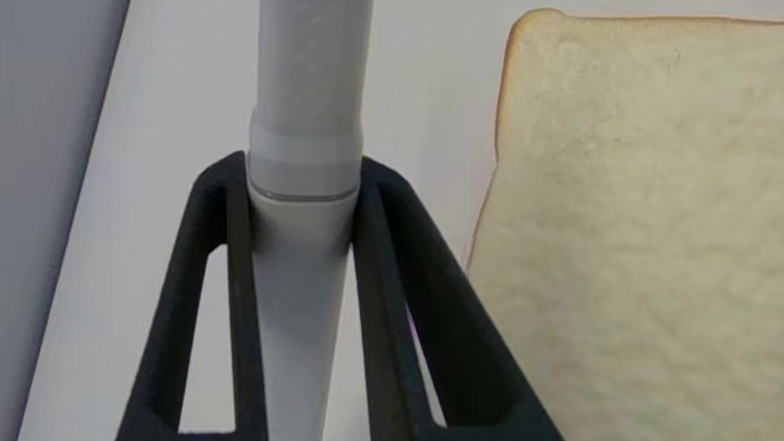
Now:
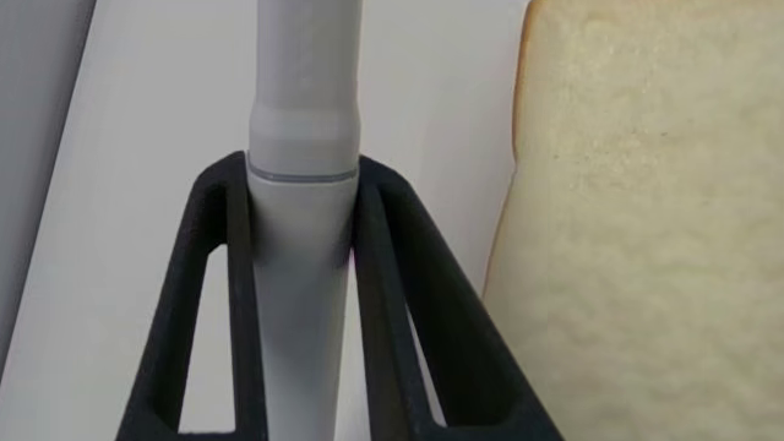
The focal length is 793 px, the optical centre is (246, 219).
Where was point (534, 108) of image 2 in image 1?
[513, 115]
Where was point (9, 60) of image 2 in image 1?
[52, 55]
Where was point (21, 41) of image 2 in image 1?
[63, 37]
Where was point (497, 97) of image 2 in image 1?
[486, 101]
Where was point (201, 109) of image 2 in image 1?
[225, 103]
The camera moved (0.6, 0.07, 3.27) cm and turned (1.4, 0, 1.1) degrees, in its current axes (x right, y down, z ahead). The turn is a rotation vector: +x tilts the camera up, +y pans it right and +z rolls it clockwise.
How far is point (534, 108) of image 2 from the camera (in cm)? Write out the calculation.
Same point in image 1: (513, 115)
Lens distortion: small
Without the rotation = (513, 115) rotated by (-1.4, 0, -1.1) degrees = (510, 130)
Disparity in x = 510 - 534 = -24 px
Pixels from centre = 510 - 246 = 264 px
Depth = (focal length × move right - pixels from centre × move ahead) / disparity = (793 × 0.6 - 264 × 3.27) / (-24) = (475.8 - 863.28) / (-24) = -387.48 / (-24) = 16.1 cm
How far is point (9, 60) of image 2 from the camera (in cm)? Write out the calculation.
Same point in image 1: (52, 55)
Lens distortion: small
Without the rotation = (52, 55) rotated by (-1.4, 0, -1.1) degrees = (50, 79)
Disparity in x = 50 - 9 = 41 px
Pixels from centre = 50 - 246 = -196 px
Depth = (focal length × move right - pixels from centre × move ahead) / disparity = (793 × 0.6 - (-196) × 3.27) / 41 = (475.8 - (-640.92)) / 41 = 1116.72 / 41 = 27.2 cm
